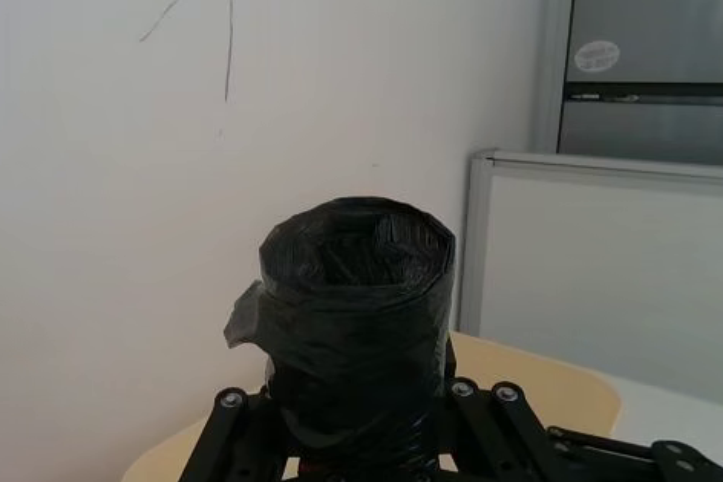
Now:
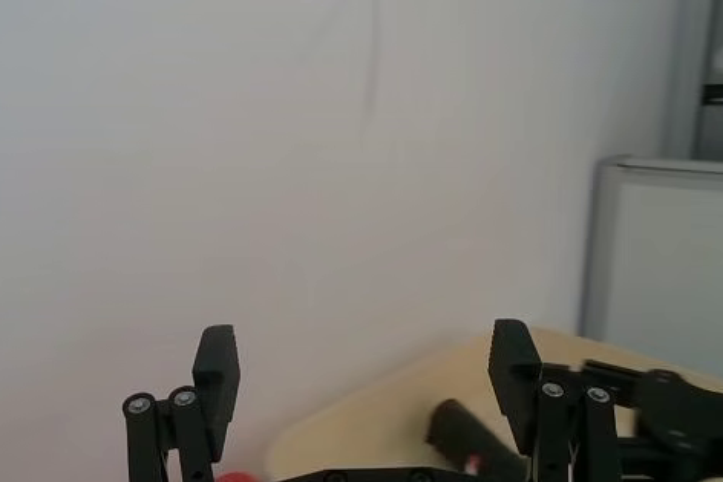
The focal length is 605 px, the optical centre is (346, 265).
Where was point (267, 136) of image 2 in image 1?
[108, 129]
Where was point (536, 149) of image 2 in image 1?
[409, 143]
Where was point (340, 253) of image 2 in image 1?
[202, 256]
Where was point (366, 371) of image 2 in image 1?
[238, 380]
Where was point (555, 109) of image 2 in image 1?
[426, 103]
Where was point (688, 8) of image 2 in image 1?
[549, 8]
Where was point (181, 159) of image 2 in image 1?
[0, 156]
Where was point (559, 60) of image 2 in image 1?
[429, 53]
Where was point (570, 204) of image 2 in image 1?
[444, 198]
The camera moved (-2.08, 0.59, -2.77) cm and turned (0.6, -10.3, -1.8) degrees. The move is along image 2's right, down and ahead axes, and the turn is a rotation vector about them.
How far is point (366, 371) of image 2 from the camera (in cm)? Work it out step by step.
Same point in image 1: (238, 380)
Lens distortion: small
Without the rotation = (238, 380) rotated by (-0.6, 10.3, 1.8) degrees = (344, 383)
Disparity in x = 344 - 366 = -22 px
Pixels from centre = 344 - 346 = -2 px
Depth = (focal length · move right - pixels from centre · move ahead) / disparity = (605 · (-2.08) - (-2) · (-2.77)) / (-22) = (-1258.4 - 5.54) / (-22) = -1263.94 / (-22) = 57.5 cm
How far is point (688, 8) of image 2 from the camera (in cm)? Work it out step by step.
Same point in image 1: (549, 8)
Lens distortion: small
Without the rotation = (549, 8) rotated by (-0.6, 10.3, 1.8) degrees = (687, 3)
Disparity in y = 3 - 8 = -5 px, too small to triangulate
Estimated depth ≈ 78.7 cm
